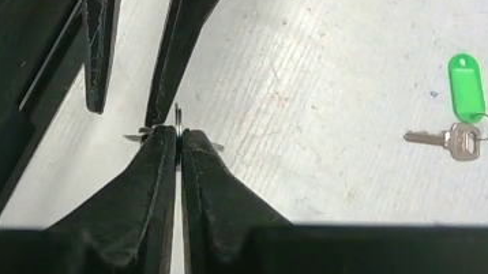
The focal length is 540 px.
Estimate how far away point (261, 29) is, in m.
0.365
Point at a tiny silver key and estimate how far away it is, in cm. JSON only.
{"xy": [461, 139], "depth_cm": 36.3}
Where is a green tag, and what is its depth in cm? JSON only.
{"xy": [465, 72], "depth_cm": 37.2}
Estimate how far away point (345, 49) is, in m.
0.368
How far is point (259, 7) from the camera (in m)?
0.368
